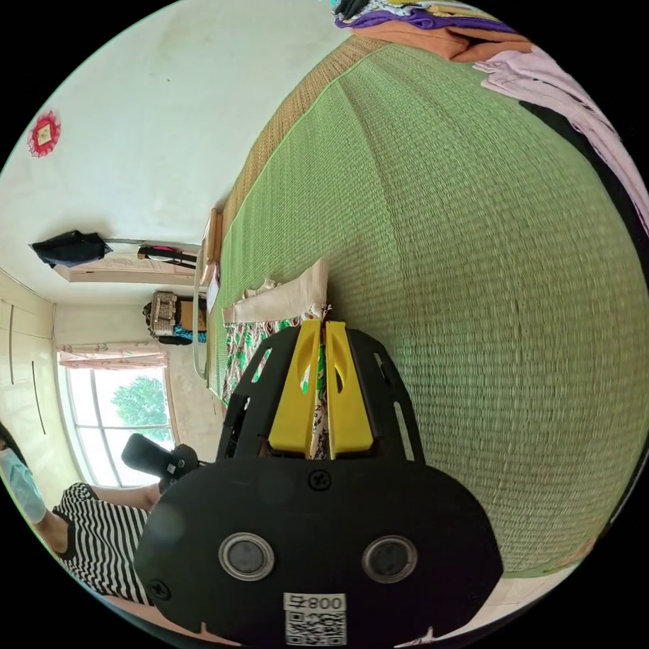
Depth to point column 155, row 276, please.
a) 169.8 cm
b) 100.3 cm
a) 169.8 cm

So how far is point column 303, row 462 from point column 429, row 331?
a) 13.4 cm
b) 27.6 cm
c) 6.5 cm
a) 13.4 cm

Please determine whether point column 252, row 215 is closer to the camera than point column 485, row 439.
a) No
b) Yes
a) No

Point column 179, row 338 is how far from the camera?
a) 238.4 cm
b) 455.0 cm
a) 238.4 cm

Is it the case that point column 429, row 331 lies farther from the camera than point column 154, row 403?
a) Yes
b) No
b) No

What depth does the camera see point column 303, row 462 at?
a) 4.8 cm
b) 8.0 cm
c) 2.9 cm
a) 4.8 cm

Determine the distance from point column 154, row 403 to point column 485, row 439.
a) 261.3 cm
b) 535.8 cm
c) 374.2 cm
c) 374.2 cm

